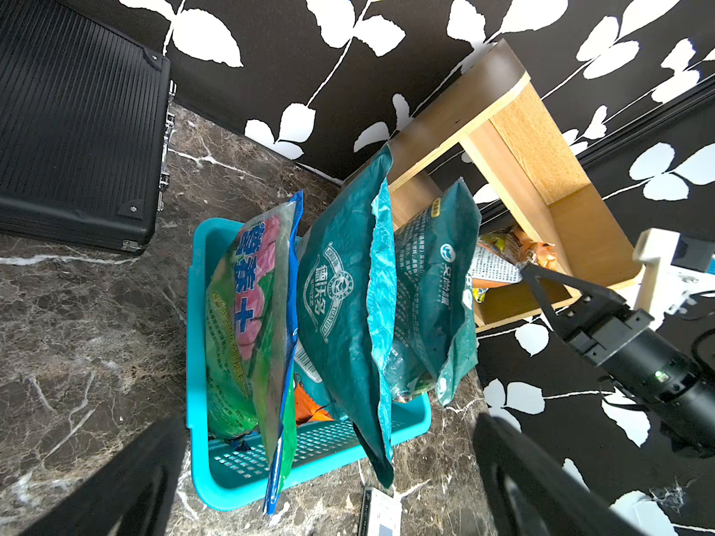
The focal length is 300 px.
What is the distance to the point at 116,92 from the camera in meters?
0.34

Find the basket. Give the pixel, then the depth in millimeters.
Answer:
(197, 354), 256 millimeters

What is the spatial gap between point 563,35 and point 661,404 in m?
0.56

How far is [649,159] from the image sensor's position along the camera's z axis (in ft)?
2.50

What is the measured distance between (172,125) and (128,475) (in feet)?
1.70

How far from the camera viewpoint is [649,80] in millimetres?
672

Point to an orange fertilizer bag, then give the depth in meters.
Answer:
[496, 267], 0.376 meters

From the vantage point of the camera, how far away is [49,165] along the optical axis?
26.3cm

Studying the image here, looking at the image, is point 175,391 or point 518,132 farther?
point 518,132

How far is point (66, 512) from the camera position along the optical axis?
56mm

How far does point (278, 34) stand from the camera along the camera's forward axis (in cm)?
44.9

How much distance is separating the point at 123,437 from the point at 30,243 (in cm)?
20.6

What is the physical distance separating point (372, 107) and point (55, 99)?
1.566 ft

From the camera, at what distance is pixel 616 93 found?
68.5 centimetres

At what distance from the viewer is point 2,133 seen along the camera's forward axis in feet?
0.80

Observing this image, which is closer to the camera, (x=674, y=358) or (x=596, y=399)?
(x=674, y=358)

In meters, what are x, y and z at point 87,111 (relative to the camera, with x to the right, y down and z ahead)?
(-0.302, -0.163, 0.306)

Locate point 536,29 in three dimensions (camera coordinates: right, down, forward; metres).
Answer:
(0.302, -0.379, 0.529)

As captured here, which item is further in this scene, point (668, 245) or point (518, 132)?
point (518, 132)
